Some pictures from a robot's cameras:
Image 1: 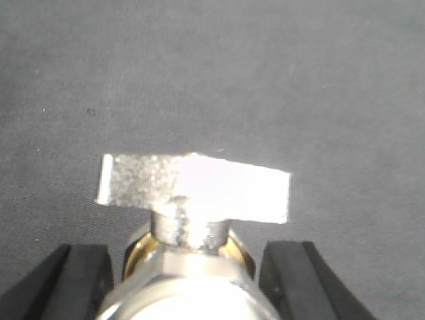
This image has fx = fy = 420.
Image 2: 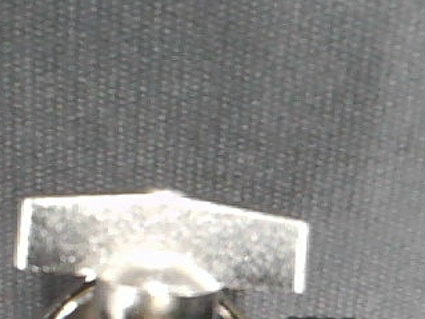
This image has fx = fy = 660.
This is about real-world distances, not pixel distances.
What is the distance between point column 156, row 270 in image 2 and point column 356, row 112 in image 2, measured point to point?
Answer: 8.2 centimeters
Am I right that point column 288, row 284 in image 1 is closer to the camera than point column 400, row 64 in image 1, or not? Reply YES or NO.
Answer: YES
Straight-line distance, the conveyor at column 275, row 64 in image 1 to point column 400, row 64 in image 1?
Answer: 12.8 centimeters
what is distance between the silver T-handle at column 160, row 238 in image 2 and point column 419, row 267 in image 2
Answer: 9.7 centimeters
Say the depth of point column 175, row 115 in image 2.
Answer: 16.5 centimeters
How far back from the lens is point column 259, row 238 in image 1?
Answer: 34.8 centimeters
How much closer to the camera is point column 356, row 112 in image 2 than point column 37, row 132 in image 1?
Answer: 21.6 centimeters
